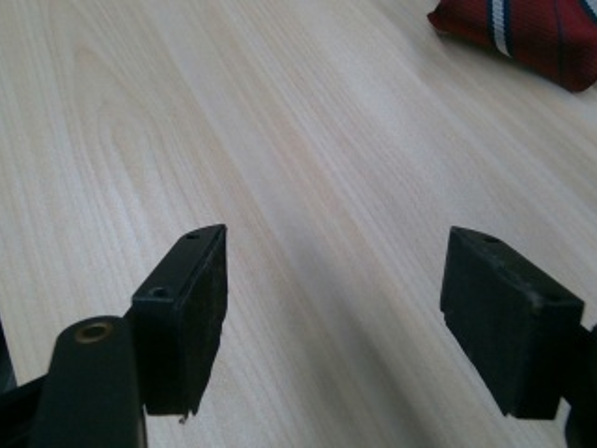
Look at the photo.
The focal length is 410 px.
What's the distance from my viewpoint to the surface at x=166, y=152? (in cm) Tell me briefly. Maybe 16.8 cm.
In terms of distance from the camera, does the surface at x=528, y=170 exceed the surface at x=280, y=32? No.
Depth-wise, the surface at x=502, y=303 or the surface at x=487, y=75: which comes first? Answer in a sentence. The surface at x=502, y=303 is nearer.
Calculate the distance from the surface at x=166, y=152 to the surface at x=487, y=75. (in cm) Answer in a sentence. My estimate is 13.4 cm.
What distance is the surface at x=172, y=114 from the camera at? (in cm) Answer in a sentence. Its depth is about 17.4 cm.
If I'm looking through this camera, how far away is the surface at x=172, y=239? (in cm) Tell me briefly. Depth: 15.6 cm.
